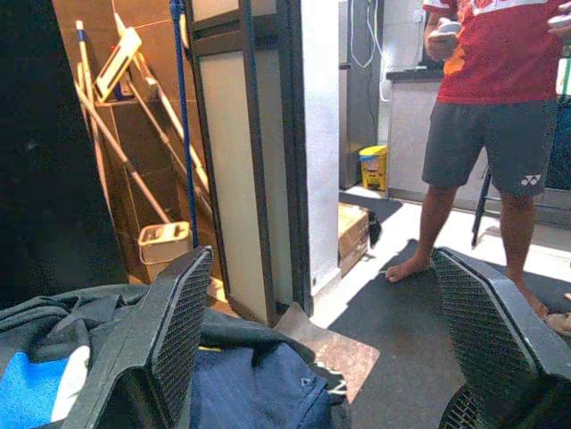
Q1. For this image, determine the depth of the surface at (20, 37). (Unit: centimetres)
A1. The camera is 35.1 cm from the surface at (20, 37).

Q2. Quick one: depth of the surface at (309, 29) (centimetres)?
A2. 98.3 cm from the camera.

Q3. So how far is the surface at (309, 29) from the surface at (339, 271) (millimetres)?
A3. They're about 813 mm apart.

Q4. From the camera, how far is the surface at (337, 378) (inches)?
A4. Somewhere near 12.3 in.

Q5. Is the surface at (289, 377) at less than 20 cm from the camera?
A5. No

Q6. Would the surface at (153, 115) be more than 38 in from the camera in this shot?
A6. Yes

